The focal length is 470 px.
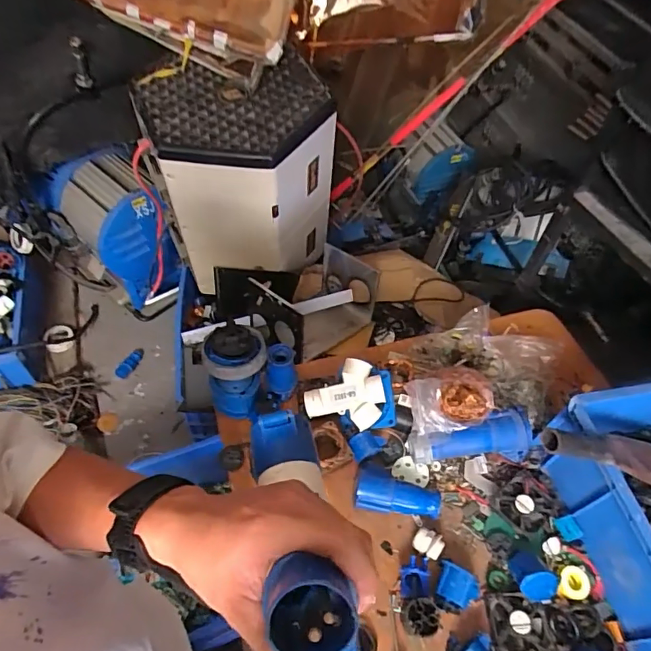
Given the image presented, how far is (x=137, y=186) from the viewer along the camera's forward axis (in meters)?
1.561

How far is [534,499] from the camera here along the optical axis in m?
0.811

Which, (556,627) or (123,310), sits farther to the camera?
(123,310)

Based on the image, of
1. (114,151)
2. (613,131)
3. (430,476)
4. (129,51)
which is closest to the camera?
(430,476)

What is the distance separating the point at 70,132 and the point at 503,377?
135.6 cm

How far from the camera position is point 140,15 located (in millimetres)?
1212

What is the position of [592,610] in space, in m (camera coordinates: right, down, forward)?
(0.412, 0.442, 0.727)

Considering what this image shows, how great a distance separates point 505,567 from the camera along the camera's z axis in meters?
0.762

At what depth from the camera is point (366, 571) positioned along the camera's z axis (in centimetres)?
23.8

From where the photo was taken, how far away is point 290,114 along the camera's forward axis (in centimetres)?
116.1

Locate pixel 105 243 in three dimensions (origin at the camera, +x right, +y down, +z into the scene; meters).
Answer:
(-0.755, -0.279, 1.622)

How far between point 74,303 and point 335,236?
1.089 m

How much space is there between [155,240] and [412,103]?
3.788 ft

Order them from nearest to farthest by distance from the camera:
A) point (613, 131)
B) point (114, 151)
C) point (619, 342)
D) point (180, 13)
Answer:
point (613, 131), point (180, 13), point (114, 151), point (619, 342)

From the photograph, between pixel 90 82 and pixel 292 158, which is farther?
pixel 90 82

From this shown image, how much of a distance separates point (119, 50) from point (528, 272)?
1278 millimetres

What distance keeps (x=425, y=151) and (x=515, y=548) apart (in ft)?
5.359

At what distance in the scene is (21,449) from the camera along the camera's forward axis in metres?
0.353

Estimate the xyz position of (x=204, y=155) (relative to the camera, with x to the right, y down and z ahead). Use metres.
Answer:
(-0.277, -0.388, 1.096)

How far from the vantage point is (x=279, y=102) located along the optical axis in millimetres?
1189

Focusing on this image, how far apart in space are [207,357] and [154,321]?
1.211 meters

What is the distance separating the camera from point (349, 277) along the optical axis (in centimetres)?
143.3

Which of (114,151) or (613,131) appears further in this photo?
(114,151)
